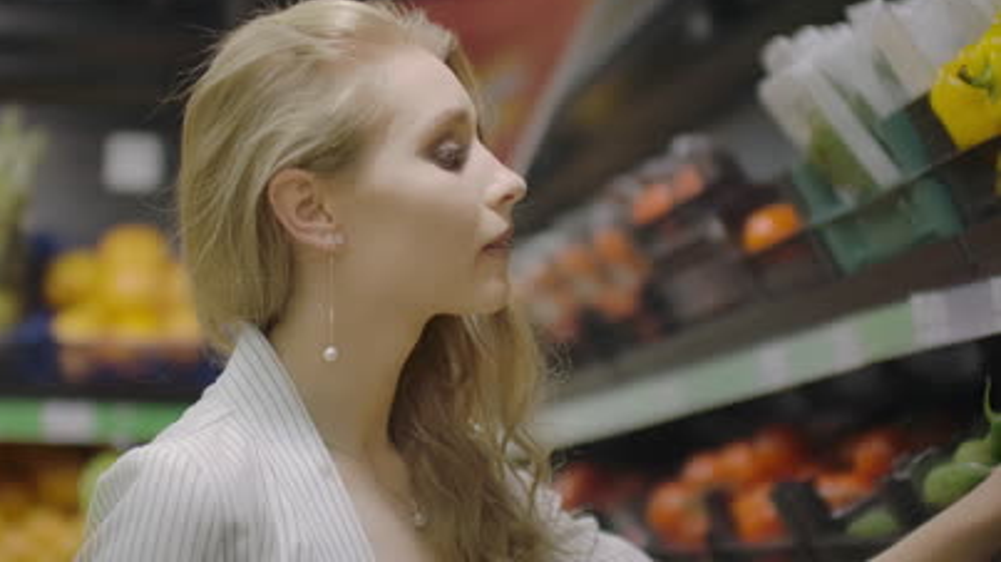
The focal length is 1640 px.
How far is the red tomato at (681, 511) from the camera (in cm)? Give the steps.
Edges: (676, 480), (676, 550)
Actual size ≈ 12.4 cm
Size in pixels = 550 − 480 = 70 px
Depth = focal length × actual size ÷ size in pixels = 1640 × 12.4 ÷ 70 = 290.5 cm
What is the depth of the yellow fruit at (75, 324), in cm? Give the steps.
Edges: (51, 324), (105, 324)
Actual size ≈ 12.3 cm
Size in pixels = 105 − 51 = 54 px
Depth = focal length × actual size ÷ size in pixels = 1640 × 12.3 ÷ 54 = 373.6 cm
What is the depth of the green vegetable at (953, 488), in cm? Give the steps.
Edges: (926, 505), (986, 463)
Actual size ≈ 7.8 cm
Size in pixels = √((986 − 926)² + (505 − 463)²) = 73 px
Depth = focal length × actual size ÷ size in pixels = 1640 × 7.8 ÷ 73 = 175.2 cm
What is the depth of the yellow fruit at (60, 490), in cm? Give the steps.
Edges: (67, 465), (67, 510)
Actual size ≈ 10.1 cm
Size in pixels = 510 − 465 = 45 px
Depth = focal length × actual size ÷ size in pixels = 1640 × 10.1 ÷ 45 = 368.1 cm
